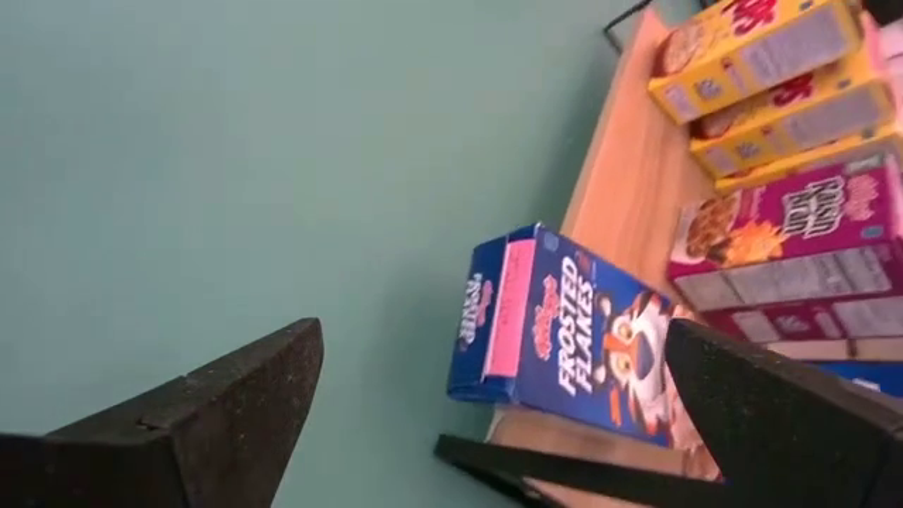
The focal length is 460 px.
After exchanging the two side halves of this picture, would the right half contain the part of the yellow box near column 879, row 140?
no

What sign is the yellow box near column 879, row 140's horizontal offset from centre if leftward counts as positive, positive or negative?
negative

